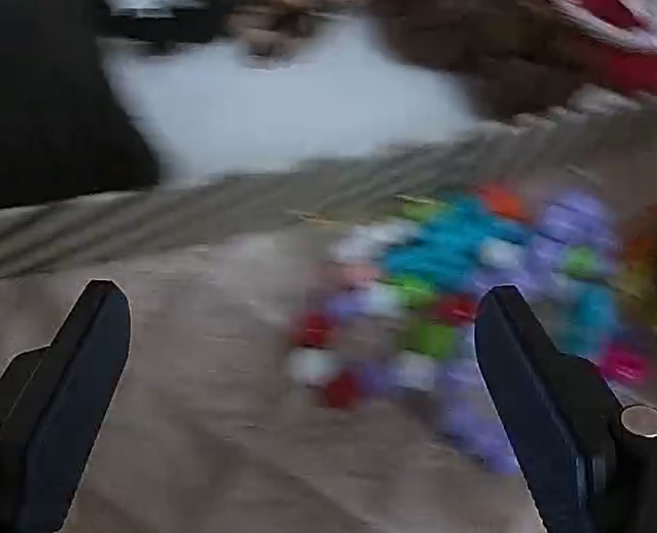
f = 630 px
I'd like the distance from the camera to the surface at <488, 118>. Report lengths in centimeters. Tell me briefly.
The distance between the lens and the surface at <488, 118> is 19.8 centimeters.
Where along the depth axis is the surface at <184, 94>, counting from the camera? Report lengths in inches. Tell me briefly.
The distance between the lens and the surface at <184, 94> is 7.4 inches.
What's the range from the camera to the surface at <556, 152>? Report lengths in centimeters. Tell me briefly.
The z-distance from the camera to the surface at <556, 152> is 18.1 centimeters.
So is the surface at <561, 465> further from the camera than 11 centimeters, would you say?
no
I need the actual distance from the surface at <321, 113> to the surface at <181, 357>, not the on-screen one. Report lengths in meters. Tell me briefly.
Between the surface at <321, 113> and the surface at <181, 357>, the distance is 0.087 meters.
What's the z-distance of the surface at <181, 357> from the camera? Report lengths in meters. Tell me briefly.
The surface at <181, 357> has a depth from the camera of 0.157 meters.
